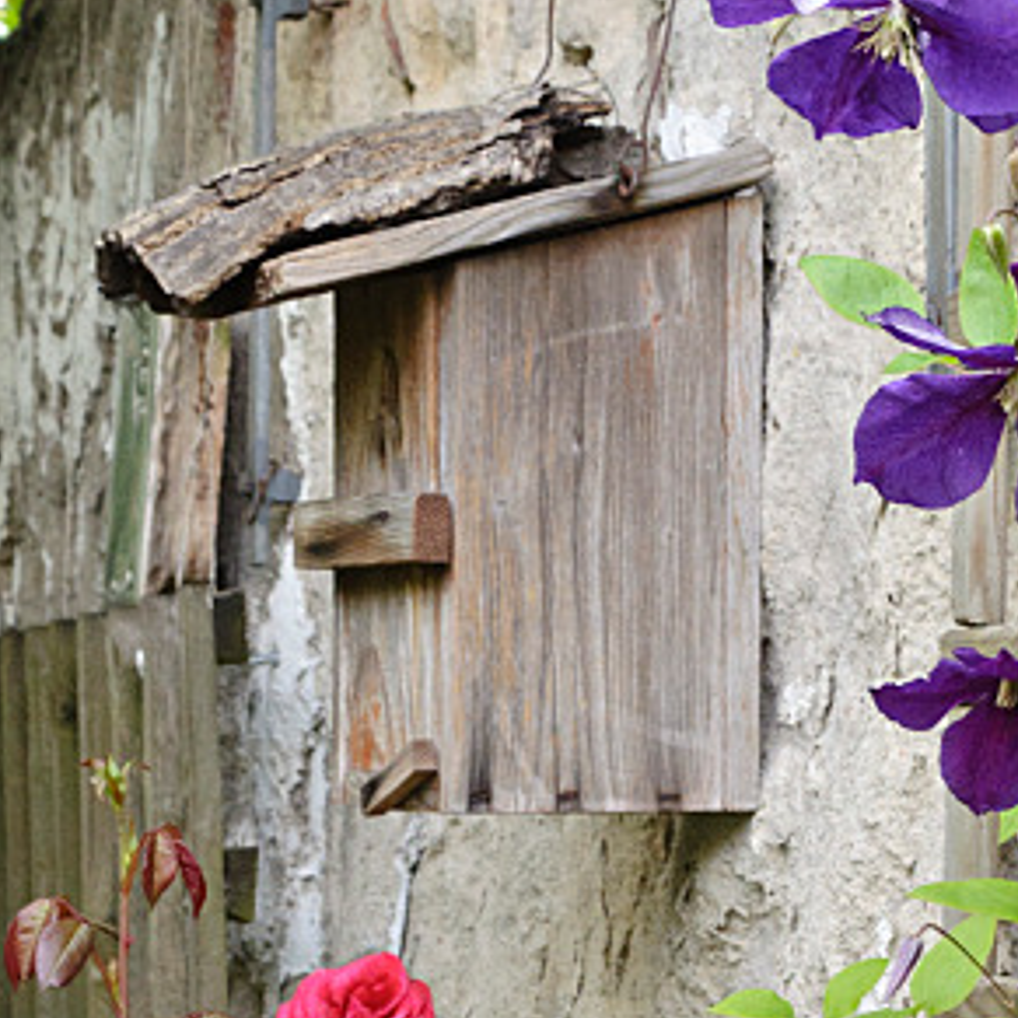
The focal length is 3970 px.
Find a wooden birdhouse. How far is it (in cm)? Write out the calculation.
Pixel: (515, 449)
Opposite edges: (418, 120), (624, 806)
Size in pixels = sqrt((624 - 418)^2 + (806 - 120)^2) = 716 px
Actual size: about 39.7 cm
Distance from the camera = focal length * actual size / size in pixels = 3970 * 39.7 / 716 = 220.1 cm
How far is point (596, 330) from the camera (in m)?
2.193
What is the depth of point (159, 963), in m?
2.656
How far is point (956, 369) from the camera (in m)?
1.688
